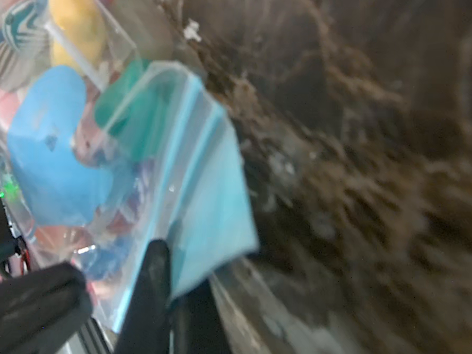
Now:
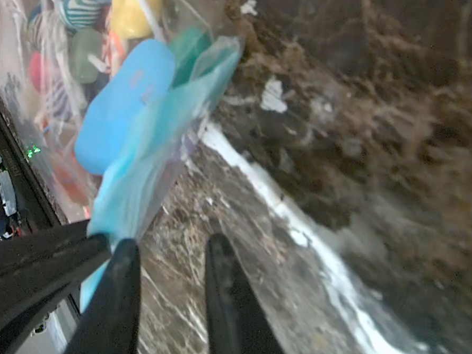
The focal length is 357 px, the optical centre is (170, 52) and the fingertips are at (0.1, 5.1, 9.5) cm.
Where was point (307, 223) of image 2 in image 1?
[279, 310]
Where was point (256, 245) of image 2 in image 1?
[229, 321]
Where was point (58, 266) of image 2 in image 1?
[7, 335]
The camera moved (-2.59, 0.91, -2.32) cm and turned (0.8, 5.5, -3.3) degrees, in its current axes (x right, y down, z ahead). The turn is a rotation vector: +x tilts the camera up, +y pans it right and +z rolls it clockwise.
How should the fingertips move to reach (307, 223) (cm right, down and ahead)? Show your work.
In image 1: (279, 310)
Lens distortion: small
With the camera's turn undone = (279, 310) rotated by (-0.8, -5.5, 3.3) degrees = (229, 317)
Disparity in y = 317 - 223 = 94 px
Pixels from centre = 317 - 52 = 265 px
Depth = (focal length × move down - pixels from centre × move ahead) / disparity = (357 × 0.91 - 265 × (-2.32)) / 94 = (324.87 - (-614.8)) / 94 = 939.67 / 94 = 10.0 cm
Right of the camera ≈ 3.8 cm
Down from the camera ≈ 4.5 cm
Offset = (right, down, depth) - fingertips = (3.8, 4.5, 10.0) - (0.1, 5.1, 9.5) = (3.7, -0.6, 0.5) cm
Between the fingers? maybe
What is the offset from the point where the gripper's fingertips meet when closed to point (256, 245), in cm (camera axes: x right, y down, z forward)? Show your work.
In image 1: (229, 321)
Lens distortion: small
With the camera's turn undone = (229, 321) rotated by (-0.8, -5.5, 3.3) degrees = (179, 328)
Disparity in y = 328 - 245 = 83 px
Pixels from centre = 328 - 52 = 276 px
Depth = (focal length × move down - pixels from centre × move ahead) / disparity = (357 × 0.91 - 276 × (-2.32)) / 83 = (324.87 - (-640.32)) / 83 = 965.19 / 83 = 11.6 cm
Right of the camera ≈ 2.8 cm
Down from the camera ≈ 5.9 cm
Offset = (right, down, depth) - fingertips = (2.8, 5.9, 11.6) - (0.1, 5.1, 9.5) = (2.7, 0.8, 2.1) cm
Between the fingers? no
